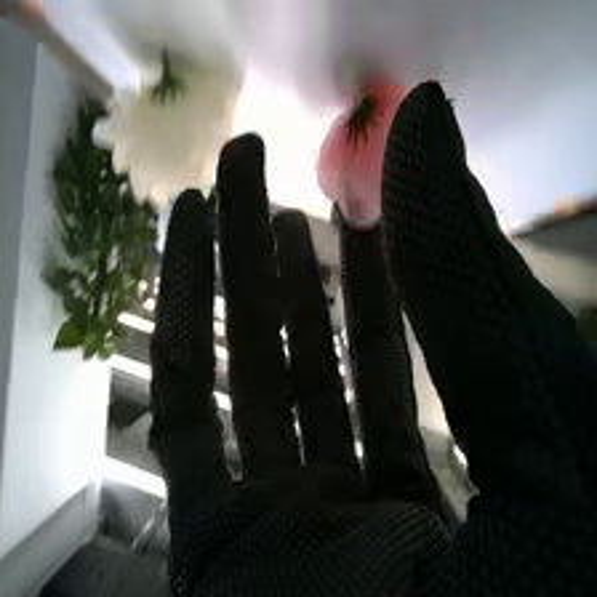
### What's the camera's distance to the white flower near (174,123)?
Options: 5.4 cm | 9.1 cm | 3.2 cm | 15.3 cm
15.3 cm

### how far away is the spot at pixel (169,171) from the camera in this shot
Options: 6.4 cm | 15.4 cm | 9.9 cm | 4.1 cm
15.4 cm

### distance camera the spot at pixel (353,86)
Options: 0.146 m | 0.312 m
0.146 m

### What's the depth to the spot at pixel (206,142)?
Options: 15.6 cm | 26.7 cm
15.6 cm

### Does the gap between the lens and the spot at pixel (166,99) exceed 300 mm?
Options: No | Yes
No

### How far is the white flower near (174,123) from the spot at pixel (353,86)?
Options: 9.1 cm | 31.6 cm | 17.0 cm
9.1 cm

